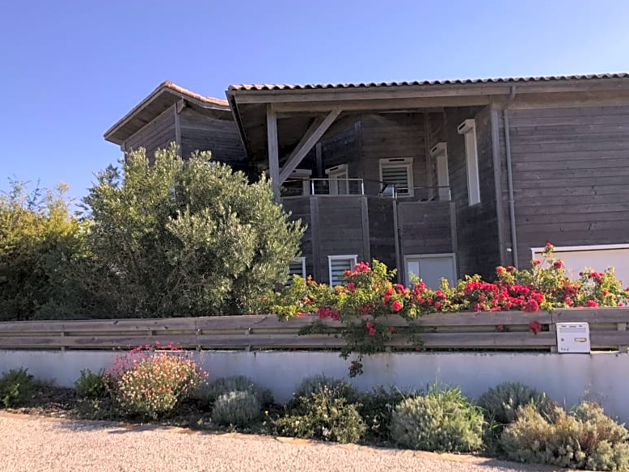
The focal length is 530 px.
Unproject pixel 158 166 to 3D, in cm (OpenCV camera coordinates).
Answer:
(-253, -113, 863)

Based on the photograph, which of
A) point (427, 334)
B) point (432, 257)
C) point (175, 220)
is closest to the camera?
point (427, 334)

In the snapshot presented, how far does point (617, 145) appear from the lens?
451 inches

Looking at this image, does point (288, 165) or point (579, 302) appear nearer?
point (579, 302)

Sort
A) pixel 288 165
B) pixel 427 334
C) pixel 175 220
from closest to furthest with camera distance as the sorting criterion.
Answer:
pixel 427 334
pixel 175 220
pixel 288 165

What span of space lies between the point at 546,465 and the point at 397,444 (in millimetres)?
1341

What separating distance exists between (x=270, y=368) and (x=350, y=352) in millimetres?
1164

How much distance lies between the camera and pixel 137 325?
311 inches

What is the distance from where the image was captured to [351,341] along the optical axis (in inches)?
258

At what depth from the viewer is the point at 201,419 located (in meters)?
6.17

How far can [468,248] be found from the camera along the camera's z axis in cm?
1247

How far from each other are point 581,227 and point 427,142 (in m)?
5.20

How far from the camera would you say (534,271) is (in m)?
7.22

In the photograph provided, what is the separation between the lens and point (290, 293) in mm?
7698

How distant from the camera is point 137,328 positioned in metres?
7.91

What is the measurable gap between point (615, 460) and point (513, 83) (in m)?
8.23

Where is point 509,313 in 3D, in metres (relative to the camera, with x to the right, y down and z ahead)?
(2.24, 0.90, 6.12)

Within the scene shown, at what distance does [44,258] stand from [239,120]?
5049mm

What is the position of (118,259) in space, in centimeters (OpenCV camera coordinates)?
(-303, 36, 817)

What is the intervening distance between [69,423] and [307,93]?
747cm

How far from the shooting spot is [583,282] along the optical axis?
23.0 feet

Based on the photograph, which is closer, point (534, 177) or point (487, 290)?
point (487, 290)

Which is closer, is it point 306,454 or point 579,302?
point 306,454
